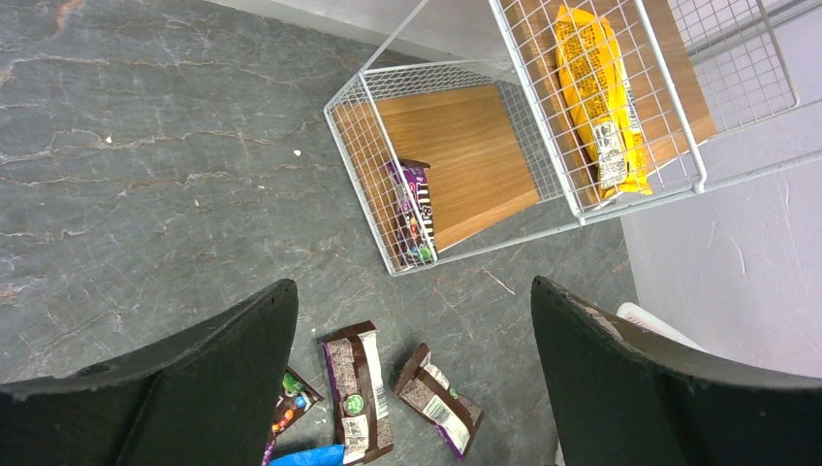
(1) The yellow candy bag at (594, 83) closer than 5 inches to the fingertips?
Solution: no
